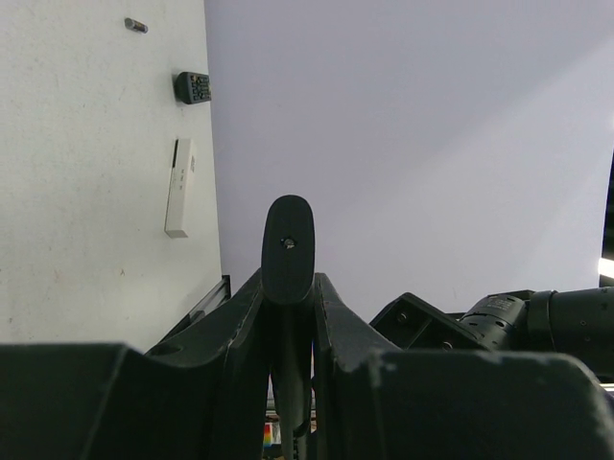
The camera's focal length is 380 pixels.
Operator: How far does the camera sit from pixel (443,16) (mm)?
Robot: about 781 mm
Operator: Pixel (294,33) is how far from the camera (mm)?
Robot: about 788 mm
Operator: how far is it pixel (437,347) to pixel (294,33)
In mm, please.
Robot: about 760 mm
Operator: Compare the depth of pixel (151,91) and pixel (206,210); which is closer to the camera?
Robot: pixel (151,91)
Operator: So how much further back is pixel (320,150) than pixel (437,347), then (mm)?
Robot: about 604 mm
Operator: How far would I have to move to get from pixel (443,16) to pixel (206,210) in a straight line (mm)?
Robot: about 632 mm
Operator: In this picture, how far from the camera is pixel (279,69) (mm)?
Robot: about 797 mm
